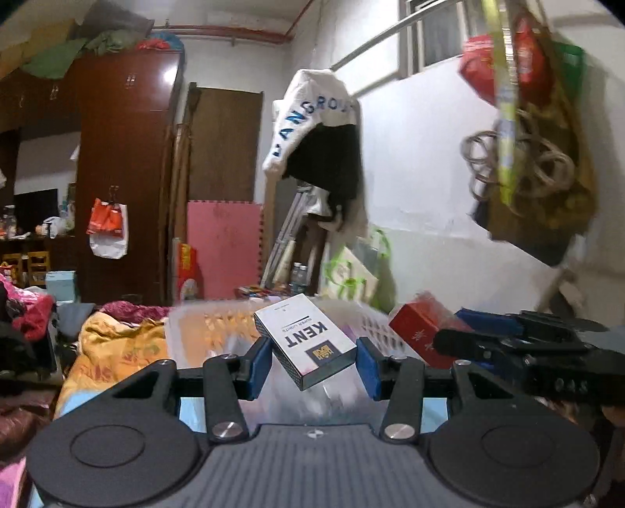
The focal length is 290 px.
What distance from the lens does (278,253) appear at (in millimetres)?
1976

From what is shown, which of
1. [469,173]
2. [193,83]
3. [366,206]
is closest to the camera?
[469,173]

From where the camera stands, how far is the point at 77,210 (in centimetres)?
169.9

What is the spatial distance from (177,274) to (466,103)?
233.2 centimetres

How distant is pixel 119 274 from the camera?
1955 millimetres

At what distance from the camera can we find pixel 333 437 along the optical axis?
0.06m

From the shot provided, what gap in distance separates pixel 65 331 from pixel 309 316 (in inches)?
48.75

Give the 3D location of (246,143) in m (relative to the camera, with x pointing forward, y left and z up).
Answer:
(2.588, 0.655, 1.306)

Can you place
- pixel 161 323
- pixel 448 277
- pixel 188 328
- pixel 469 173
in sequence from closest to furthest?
pixel 188 328 < pixel 469 173 < pixel 448 277 < pixel 161 323

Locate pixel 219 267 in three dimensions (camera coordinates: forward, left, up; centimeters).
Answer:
(265.9, 89.1, 9.7)

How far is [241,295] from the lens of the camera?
1.71 meters

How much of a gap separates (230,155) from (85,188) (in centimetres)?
140.1

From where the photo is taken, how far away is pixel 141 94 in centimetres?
166.1

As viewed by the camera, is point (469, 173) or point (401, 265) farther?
point (401, 265)

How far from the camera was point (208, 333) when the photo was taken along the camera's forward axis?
0.35m

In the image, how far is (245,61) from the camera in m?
2.34

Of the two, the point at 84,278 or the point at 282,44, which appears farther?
the point at 282,44

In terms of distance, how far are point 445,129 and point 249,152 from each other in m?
2.20

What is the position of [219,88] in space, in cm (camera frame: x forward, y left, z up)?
(233.5, 93.4, 187.1)

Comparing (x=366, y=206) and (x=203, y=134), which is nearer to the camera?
(x=366, y=206)

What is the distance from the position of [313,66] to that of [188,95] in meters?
1.25

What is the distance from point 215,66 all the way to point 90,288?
7.860ft

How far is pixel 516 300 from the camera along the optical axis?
2.104 feet
